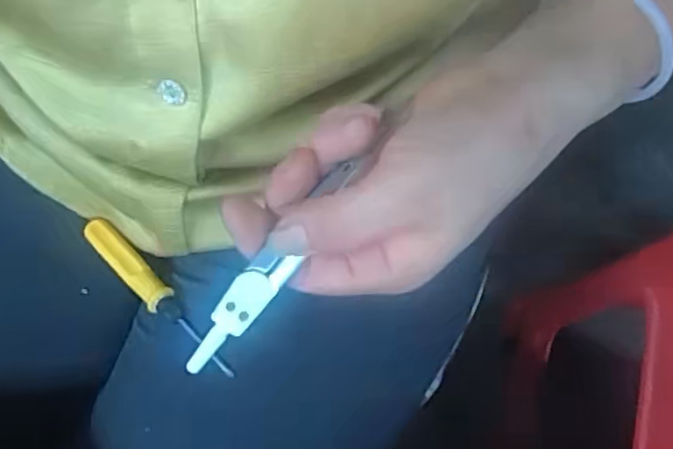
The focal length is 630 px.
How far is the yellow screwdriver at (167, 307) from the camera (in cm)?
33.9
